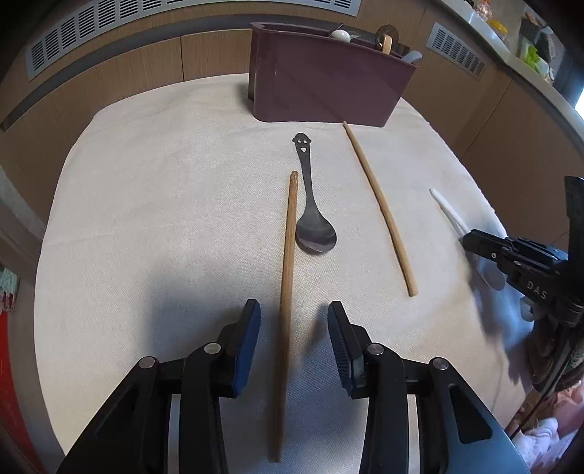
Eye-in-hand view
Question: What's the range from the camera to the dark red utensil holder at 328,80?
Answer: 18 centimetres

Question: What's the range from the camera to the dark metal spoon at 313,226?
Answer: 16 centimetres

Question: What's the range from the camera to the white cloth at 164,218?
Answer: 14 centimetres

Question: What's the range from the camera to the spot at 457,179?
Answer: 22 centimetres

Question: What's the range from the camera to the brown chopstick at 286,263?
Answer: 14 centimetres

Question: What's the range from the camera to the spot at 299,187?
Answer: 17 centimetres

